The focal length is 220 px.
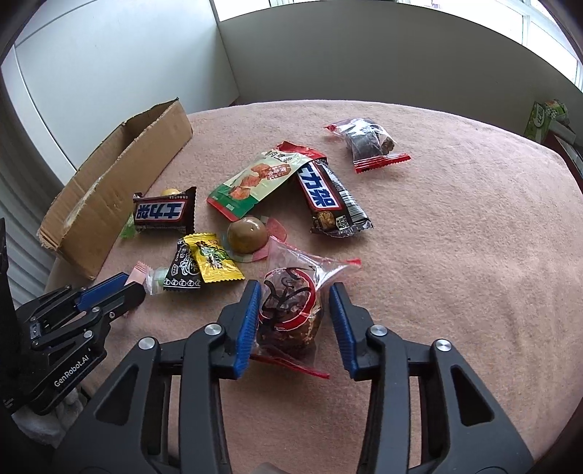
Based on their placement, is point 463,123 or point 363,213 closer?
point 363,213

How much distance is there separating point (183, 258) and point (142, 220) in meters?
0.07

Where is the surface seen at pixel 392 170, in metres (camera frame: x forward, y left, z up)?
(0.180, -0.088, 0.053)

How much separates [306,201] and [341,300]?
0.298 feet

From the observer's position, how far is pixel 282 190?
182 millimetres

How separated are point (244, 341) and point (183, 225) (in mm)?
127

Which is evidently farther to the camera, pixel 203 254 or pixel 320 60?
pixel 320 60

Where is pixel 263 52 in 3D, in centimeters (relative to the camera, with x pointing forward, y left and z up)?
(55.2, 9.1, 57.0)

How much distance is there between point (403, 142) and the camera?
0.20 m

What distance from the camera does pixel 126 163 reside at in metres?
0.18

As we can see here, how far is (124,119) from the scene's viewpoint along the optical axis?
33.1 centimetres

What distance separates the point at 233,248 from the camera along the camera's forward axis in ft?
0.49

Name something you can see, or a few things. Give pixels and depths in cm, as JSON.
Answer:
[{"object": "green-red pouch", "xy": [260, 180], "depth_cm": 16.6}, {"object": "brown egg-like snack", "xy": [248, 235], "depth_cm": 14.5}, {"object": "dark-snack bag", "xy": [368, 144], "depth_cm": 17.2}]

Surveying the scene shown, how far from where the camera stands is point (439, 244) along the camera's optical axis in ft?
0.43

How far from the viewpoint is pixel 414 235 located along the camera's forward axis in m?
0.14

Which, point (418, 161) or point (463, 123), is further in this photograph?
point (463, 123)

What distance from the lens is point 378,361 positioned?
0.06 m

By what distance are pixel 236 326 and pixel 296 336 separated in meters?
0.03
